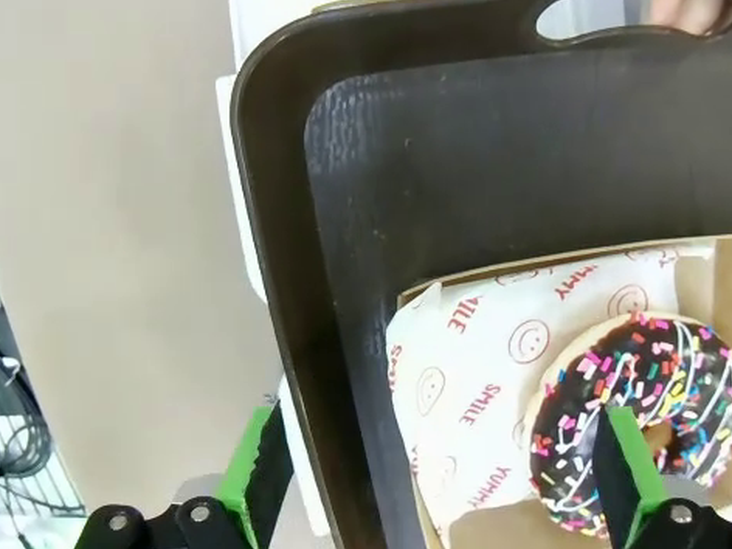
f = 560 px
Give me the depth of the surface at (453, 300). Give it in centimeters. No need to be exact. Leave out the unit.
20
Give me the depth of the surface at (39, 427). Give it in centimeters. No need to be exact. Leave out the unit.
62
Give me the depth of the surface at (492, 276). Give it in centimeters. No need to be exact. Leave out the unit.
20
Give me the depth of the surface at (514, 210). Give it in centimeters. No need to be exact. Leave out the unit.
20
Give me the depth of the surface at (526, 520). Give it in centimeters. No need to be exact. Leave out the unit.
22
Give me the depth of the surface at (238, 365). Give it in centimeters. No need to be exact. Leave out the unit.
45
